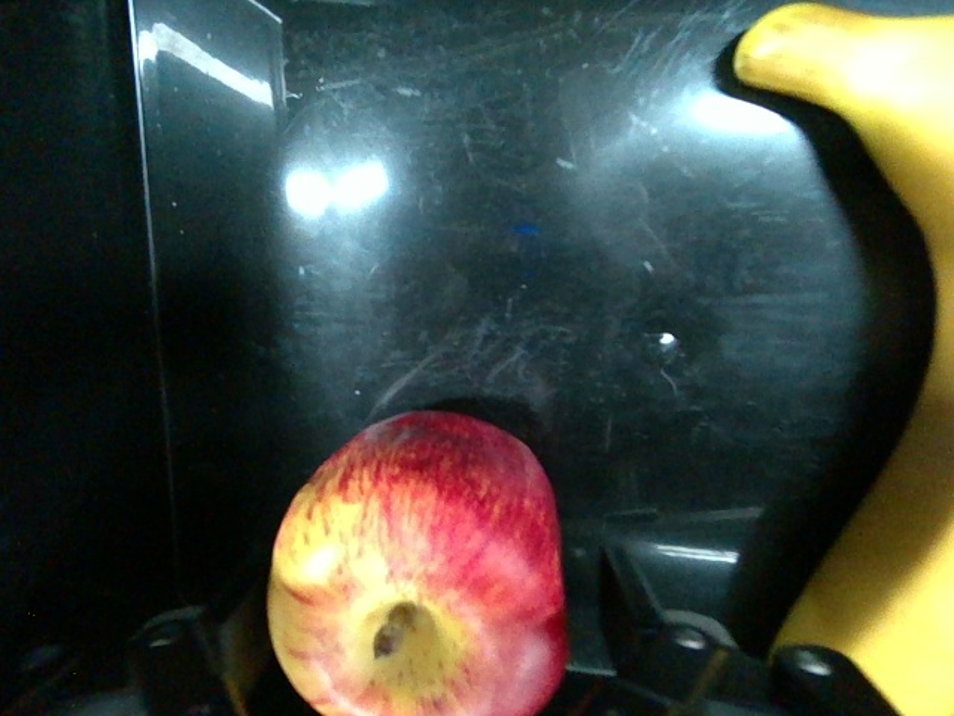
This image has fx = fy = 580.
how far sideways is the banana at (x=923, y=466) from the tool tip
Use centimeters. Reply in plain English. Seen from the wrist camera, the banana at (x=923, y=466) is offset from the fingertips by 11.6 centimeters to the right.
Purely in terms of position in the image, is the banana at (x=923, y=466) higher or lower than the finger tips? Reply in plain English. In the image, the banana at (x=923, y=466) appears higher than the finger tips.
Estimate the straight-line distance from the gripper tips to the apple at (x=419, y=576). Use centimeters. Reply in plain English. From the end effector fingertips to the apple at (x=419, y=576) it is 6.0 centimeters.
